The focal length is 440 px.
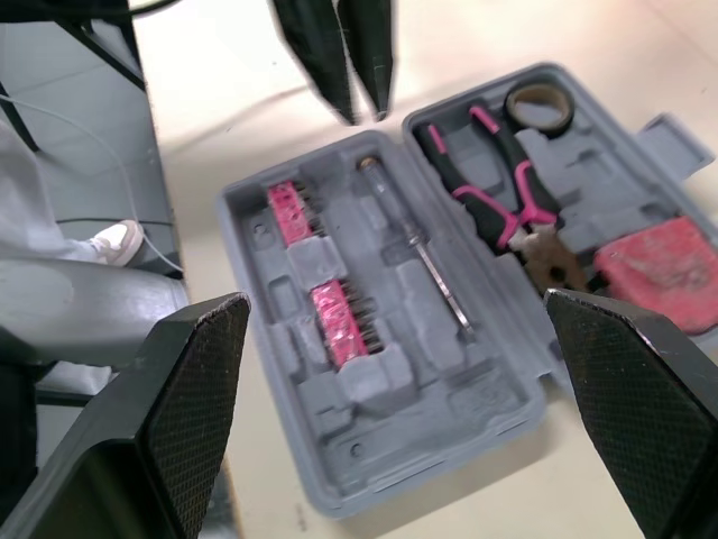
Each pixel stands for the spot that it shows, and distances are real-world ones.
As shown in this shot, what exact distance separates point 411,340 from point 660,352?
0.540ft

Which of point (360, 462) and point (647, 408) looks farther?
point (360, 462)

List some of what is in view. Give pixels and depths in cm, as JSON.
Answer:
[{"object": "pink-and-black-handled pliers", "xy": [523, 168], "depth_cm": 26.0}, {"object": "red tape measure", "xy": [662, 264], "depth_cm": 22.0}, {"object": "slim metal screwdriver", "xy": [390, 200], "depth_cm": 26.8}, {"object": "brown tape roll", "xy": [539, 107], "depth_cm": 29.3}]

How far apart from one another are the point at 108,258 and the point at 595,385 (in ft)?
3.890

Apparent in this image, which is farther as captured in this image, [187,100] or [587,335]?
[187,100]

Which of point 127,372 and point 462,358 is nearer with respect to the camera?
point 127,372

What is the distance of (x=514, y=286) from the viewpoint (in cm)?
22.9

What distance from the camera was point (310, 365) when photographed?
8.97 inches

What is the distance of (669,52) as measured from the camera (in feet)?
1.031

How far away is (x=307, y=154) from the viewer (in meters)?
0.279

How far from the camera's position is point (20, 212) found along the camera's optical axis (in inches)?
32.98

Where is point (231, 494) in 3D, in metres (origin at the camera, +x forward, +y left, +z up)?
(0.216, 0.064, -0.110)

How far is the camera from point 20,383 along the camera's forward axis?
0.332 meters

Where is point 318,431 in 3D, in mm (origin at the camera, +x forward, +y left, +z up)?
(215, 21, -78)

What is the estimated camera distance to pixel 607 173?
0.264 metres

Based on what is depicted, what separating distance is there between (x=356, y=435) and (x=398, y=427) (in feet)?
0.069

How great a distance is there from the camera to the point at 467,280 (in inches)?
9.15

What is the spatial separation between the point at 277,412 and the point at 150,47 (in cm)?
34.0
